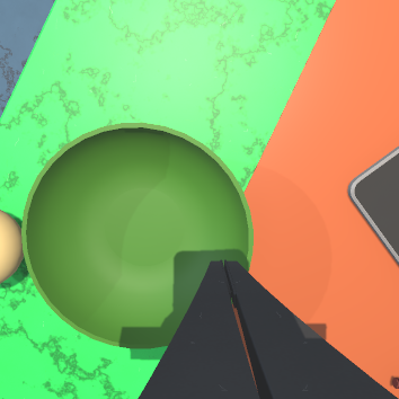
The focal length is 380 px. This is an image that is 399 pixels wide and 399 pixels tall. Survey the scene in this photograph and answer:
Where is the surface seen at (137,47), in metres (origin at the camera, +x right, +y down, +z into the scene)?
(-0.043, -0.105, 0.265)

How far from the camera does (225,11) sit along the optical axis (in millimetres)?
263

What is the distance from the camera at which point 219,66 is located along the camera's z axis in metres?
0.268

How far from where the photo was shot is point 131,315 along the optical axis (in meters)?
0.272

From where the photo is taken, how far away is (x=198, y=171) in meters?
0.261

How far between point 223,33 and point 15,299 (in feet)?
0.824

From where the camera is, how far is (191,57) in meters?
0.267

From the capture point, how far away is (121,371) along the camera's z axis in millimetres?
302

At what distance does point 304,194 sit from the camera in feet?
0.924

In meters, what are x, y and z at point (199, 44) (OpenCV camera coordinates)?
(-0.001, -0.107, 0.266)

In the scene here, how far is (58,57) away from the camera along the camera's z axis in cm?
26.5

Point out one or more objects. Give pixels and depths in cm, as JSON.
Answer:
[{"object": "bowl", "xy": [132, 230], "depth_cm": 27.9}]
